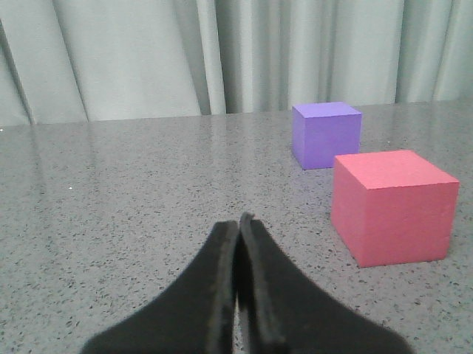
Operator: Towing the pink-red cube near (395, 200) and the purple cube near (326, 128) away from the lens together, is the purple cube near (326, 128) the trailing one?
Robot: no
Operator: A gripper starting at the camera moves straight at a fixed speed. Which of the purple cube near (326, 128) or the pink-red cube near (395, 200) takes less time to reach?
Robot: the pink-red cube
